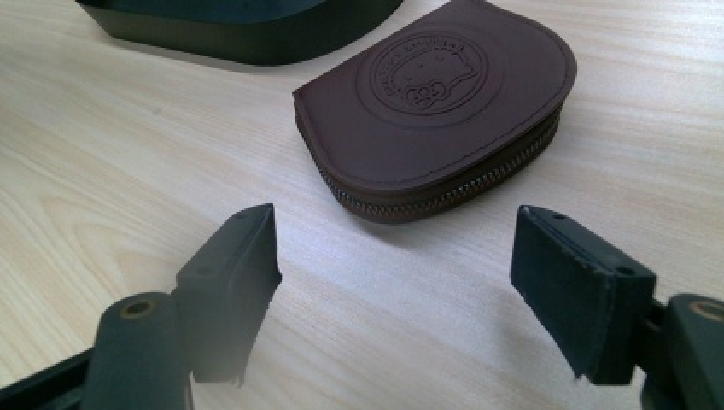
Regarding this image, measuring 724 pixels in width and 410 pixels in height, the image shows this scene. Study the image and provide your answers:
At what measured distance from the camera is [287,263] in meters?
0.15

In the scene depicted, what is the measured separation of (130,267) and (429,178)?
14.6cm

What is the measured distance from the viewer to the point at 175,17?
22.4 cm

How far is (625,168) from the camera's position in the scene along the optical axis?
0.14 metres

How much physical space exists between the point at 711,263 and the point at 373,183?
0.366 feet

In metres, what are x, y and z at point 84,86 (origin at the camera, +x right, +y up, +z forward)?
(-0.202, 0.088, 0.269)

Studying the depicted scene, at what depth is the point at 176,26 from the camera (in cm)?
23.1

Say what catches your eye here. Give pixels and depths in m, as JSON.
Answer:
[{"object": "pouch", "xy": [436, 103], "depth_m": 0.142}]

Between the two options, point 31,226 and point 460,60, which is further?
point 31,226

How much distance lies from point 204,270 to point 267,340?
0.268 ft

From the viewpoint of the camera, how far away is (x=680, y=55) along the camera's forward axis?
0.16 meters

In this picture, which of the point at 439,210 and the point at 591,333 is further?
the point at 439,210

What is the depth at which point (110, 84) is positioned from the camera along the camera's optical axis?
261mm

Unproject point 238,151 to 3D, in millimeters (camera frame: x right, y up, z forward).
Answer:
(-64, 29, 195)

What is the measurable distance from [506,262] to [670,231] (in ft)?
0.18

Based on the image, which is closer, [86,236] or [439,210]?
[439,210]

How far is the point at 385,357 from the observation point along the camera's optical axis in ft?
0.42

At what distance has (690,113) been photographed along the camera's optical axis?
0.470 feet
